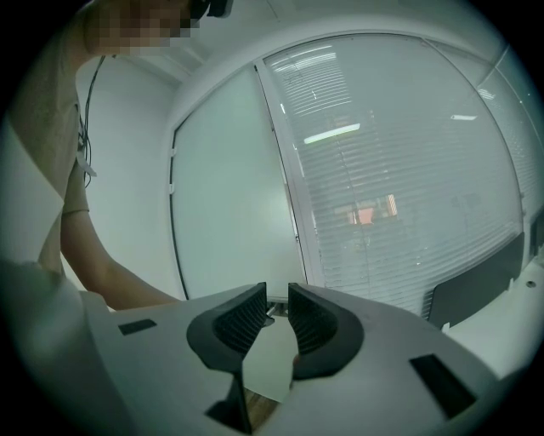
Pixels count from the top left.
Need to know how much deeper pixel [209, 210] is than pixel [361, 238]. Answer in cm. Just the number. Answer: 25.8
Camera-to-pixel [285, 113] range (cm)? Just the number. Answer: 44.1
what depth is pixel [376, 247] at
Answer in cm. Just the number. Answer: 32.5
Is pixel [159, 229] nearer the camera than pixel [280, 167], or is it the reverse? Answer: pixel [280, 167]
